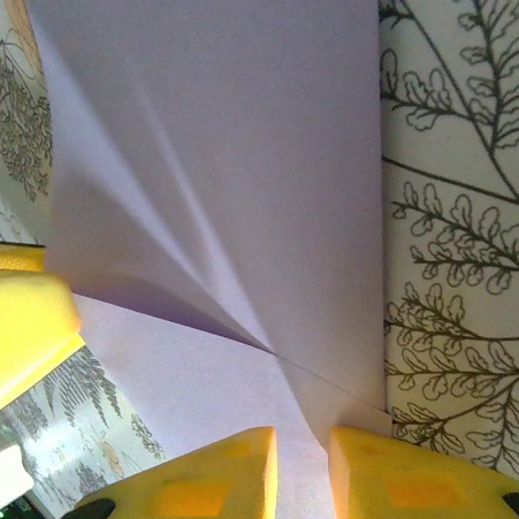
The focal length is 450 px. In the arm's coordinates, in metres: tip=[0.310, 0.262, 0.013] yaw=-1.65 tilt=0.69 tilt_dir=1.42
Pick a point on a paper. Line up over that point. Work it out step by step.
Paper: at (200, 386)
Where the gripper would land: (315, 440)
Offset right in the image ≈ -0.035 m
Offset up in the image ≈ -0.001 m
Image right, in the arm's axes = (cos(yaw), sin(yaw)) = (cos(-1.65), sin(-1.65)) = (-0.079, -0.997)
Image up, in the arm's axes = (-sin(yaw), cos(yaw)) = (0.997, -0.079)
Move = offset right × image right + offset up × image up = -0.035 × (-0.079, -0.997) + (-0.001) × (0.997, -0.079) = (0.002, 0.035) m
Goal = tip + move = (0.310, 0.262) + (0.002, 0.035) = (0.312, 0.297) m
Distance to move = √(0.002² + 0.035²) = 0.035 m
Already lined up (within 0.02 m)? 0.035 ≥ 0.02, so no
